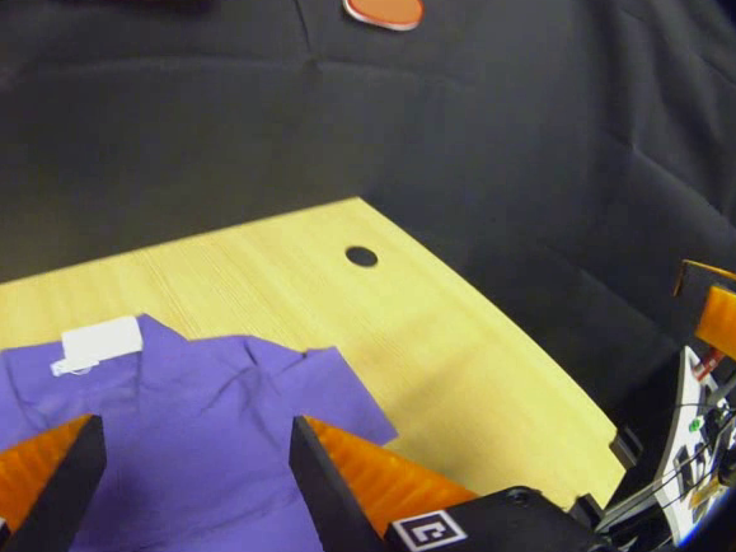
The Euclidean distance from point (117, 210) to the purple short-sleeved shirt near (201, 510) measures 39.6 cm.
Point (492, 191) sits 80.0 cm from the camera.
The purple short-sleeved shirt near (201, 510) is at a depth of 28.3 cm.
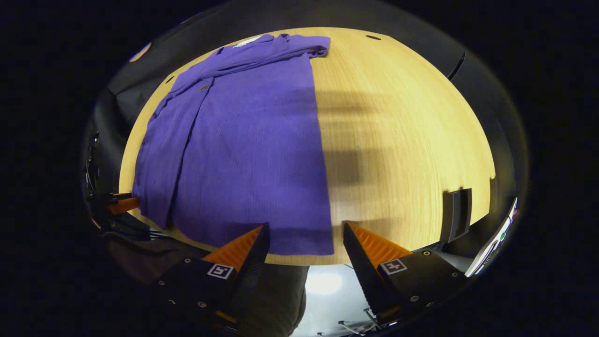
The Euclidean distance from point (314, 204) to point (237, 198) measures 8.1 cm.
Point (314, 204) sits 14.2 cm from the camera.
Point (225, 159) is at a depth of 16.2 cm.
